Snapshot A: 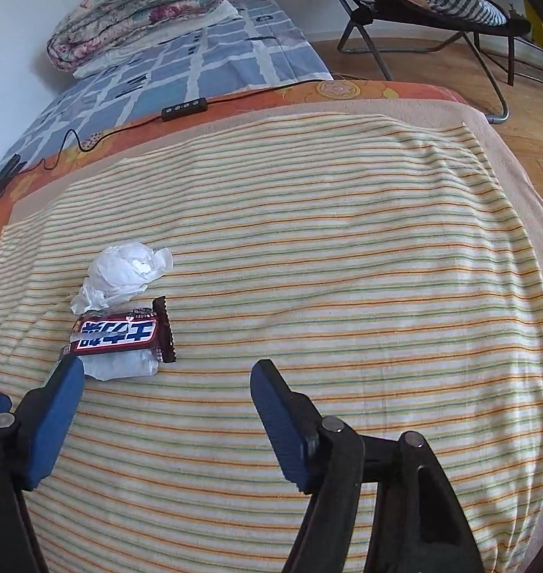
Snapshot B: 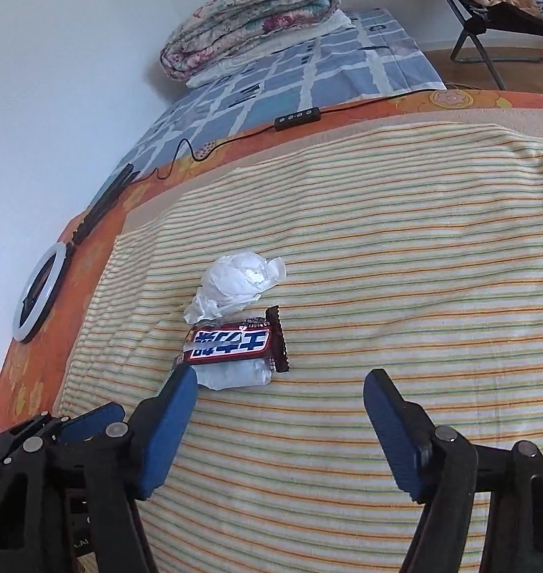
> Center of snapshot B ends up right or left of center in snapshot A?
Left.
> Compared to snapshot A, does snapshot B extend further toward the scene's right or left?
Left.
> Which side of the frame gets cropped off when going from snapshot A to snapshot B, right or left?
Right.
